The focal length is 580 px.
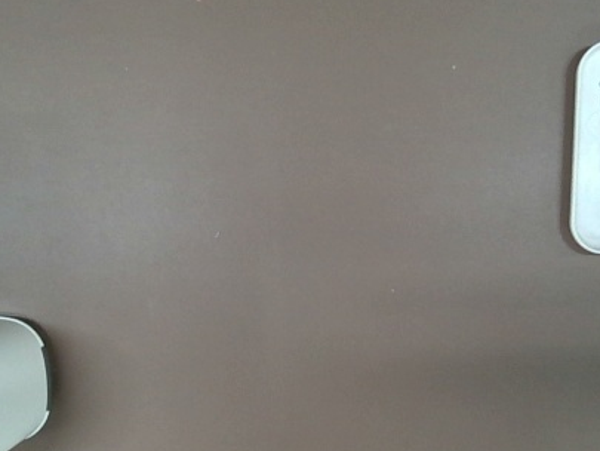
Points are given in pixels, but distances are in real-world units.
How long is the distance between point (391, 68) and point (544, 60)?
16.1 centimetres

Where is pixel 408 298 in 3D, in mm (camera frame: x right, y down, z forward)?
(116, 79, 614)

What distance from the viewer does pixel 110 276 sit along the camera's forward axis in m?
0.609

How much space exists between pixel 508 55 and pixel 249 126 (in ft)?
0.924

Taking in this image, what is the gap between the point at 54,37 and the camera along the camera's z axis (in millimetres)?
615

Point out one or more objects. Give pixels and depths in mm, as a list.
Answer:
- cream rectangular tray [596,211]: 617 mm

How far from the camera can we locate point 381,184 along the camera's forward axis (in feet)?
2.025

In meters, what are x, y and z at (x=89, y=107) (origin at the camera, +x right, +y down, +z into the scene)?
(-0.222, -0.123, 0.614)

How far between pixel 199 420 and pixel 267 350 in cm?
10.7

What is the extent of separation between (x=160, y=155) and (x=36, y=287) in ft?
0.641

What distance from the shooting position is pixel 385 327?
24.13 inches

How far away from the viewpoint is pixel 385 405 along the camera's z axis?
61.0 centimetres

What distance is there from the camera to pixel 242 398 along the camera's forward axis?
23.92 inches

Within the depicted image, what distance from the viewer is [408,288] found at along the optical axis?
2.016 feet

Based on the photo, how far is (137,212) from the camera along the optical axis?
61.1 centimetres
